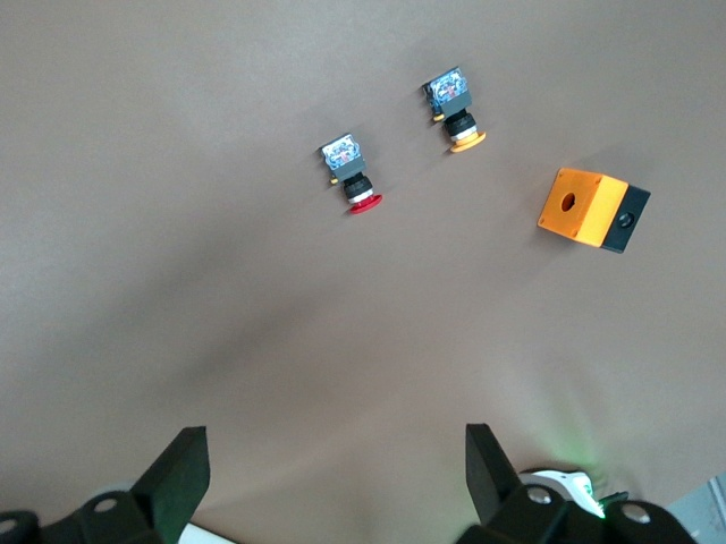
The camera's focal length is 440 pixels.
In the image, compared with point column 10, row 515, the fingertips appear higher.
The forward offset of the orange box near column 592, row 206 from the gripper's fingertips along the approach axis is 29.8 cm.
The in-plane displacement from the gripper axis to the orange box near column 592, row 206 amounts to 24.9 cm to the right and 9.5 cm up.
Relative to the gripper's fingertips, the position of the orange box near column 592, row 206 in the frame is higher.
